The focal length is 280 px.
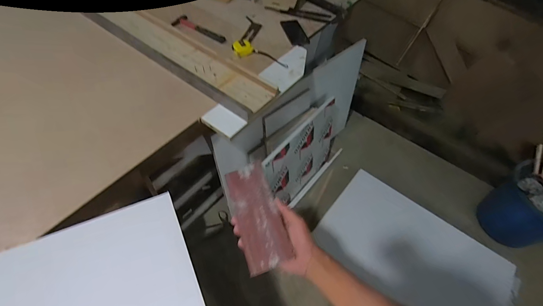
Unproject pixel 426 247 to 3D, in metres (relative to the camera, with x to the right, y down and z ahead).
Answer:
(0.835, 0.510, 1.513)

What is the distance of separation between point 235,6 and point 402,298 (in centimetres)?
165.3

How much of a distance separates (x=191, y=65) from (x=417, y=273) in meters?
1.484

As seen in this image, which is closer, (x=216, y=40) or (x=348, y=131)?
(x=216, y=40)

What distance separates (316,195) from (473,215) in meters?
0.970

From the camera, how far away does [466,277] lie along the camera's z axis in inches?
56.34

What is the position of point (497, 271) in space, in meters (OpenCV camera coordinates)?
(1.153, 0.602, 1.430)

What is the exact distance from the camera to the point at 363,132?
2.044 m

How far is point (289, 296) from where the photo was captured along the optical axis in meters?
1.394

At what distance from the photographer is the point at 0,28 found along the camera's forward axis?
39.16 inches

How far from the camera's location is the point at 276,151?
1247mm

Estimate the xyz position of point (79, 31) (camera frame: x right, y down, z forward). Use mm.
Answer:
(-716, -453, 1047)

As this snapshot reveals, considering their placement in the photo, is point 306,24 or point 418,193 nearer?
point 306,24

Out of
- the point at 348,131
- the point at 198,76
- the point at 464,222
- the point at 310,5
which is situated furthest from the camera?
the point at 348,131

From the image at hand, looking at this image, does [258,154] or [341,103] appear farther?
[341,103]

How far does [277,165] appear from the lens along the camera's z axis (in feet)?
4.236

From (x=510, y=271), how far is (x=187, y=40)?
6.181ft

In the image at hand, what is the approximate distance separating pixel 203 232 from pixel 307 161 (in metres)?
0.708

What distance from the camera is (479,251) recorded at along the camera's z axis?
4.807 ft

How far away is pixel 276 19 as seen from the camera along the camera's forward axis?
126.4 centimetres

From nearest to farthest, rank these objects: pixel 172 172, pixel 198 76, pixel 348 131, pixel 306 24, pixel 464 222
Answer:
pixel 198 76 → pixel 172 172 → pixel 306 24 → pixel 464 222 → pixel 348 131

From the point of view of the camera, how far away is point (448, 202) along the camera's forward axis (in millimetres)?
1747

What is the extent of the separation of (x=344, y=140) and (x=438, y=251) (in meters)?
0.900
